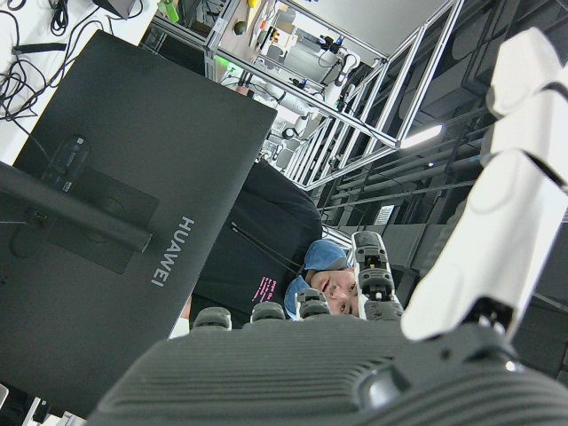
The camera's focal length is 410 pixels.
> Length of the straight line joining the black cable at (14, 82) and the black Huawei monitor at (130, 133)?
9.8 inches
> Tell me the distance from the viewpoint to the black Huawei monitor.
24.5 inches
